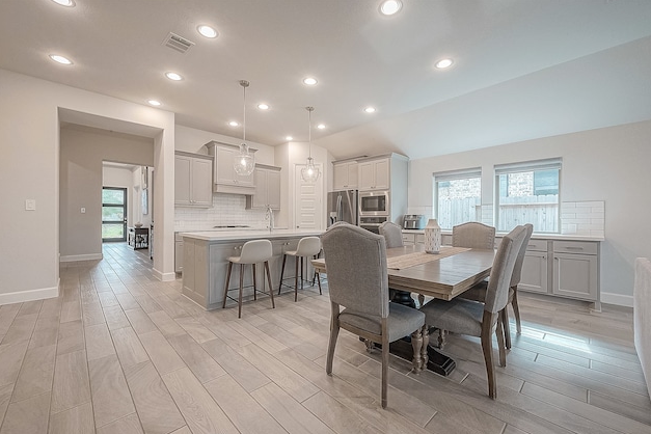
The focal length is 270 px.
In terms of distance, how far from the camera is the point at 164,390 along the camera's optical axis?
164 cm

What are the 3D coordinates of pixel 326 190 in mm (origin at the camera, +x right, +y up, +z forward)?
(21, 615, 6202)

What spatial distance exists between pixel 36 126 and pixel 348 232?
13.9ft

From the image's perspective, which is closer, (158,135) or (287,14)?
(287,14)

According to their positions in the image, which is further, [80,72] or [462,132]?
[462,132]

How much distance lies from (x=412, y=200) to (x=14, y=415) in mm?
5414

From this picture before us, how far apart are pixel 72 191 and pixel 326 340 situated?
23.8 ft

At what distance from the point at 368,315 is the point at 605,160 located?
404 centimetres

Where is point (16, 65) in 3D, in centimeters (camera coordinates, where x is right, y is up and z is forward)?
(-348, 170, 301)

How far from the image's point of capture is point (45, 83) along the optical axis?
331cm

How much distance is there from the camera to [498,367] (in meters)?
1.93

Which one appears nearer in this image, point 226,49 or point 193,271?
point 226,49

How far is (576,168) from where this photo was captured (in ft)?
12.0

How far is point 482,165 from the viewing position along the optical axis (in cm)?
450

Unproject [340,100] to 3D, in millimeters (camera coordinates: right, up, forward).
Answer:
(207, 1676, 3827)

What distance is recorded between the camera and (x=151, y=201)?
7607 millimetres

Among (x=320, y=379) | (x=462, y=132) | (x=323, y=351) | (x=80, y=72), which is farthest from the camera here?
(x=462, y=132)

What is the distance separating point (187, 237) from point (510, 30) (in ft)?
13.3

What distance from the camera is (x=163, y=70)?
3070 millimetres

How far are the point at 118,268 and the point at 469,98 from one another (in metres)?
6.88

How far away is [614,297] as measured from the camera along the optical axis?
329 cm

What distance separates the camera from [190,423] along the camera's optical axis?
4.56 feet

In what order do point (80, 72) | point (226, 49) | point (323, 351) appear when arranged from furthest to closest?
point (80, 72) > point (226, 49) > point (323, 351)
